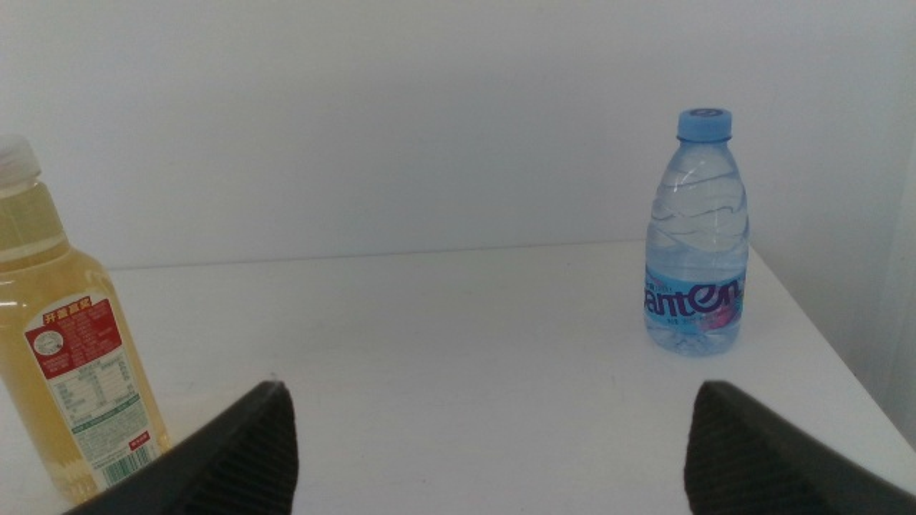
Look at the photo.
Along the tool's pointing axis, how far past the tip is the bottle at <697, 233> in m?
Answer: Close to 0.300 meters.
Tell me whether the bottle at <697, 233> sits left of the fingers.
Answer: Nope
